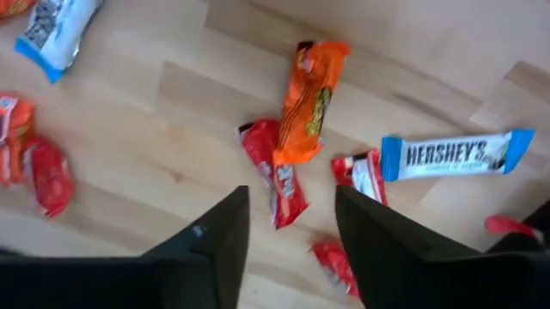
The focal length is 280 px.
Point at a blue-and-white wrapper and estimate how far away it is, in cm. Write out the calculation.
Pixel: (455, 154)
Endpoints: (381, 159), (526, 151)
Size in pixels = sqrt((526 - 381)**2 + (159 - 151)**2) = 145 px
Real size ~ 9.5 cm
Distance = focal length * real size / size in pixels = 280 * 9.5 / 145 = 18.3 cm
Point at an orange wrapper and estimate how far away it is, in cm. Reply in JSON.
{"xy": [309, 103], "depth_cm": 17.1}
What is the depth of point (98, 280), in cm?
3.3
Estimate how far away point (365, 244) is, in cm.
8.2
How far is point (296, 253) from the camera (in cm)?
26.4
